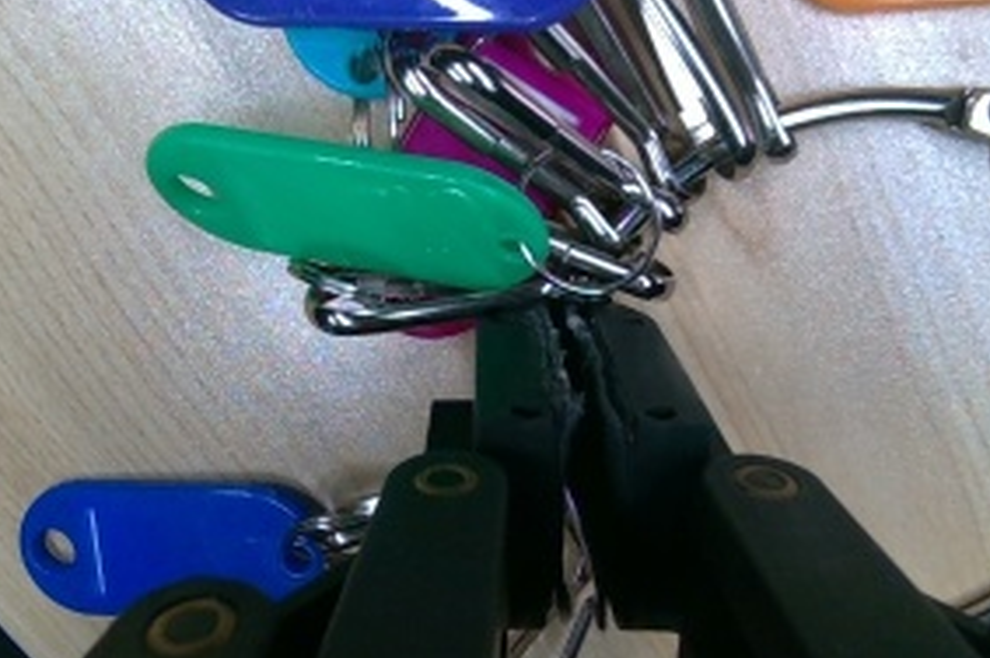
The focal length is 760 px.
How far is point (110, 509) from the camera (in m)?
0.115
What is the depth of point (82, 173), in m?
0.101
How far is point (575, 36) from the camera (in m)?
0.090
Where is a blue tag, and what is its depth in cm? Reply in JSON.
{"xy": [117, 537], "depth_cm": 11.6}
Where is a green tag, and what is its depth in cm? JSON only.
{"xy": [418, 218], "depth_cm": 8.5}
